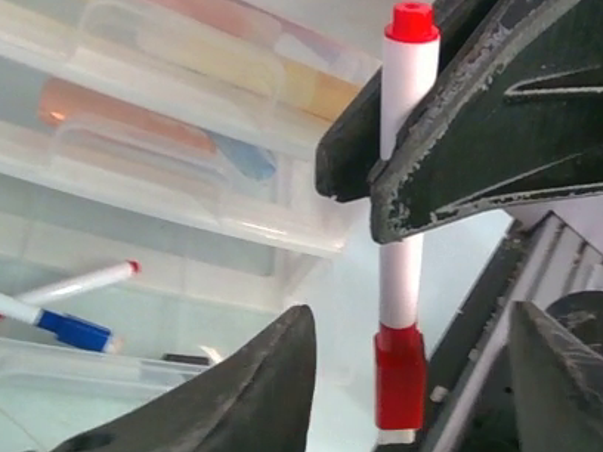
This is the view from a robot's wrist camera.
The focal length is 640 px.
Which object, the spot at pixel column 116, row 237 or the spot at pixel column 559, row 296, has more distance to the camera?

The spot at pixel column 559, row 296

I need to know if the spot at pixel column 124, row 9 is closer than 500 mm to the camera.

Yes

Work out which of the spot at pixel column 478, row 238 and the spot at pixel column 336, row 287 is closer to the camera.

The spot at pixel column 336, row 287

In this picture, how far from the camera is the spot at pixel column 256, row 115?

298 mm

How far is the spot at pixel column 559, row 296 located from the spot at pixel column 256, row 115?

372 mm

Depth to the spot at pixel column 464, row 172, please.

123 mm

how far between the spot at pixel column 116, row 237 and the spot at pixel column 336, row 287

144 mm

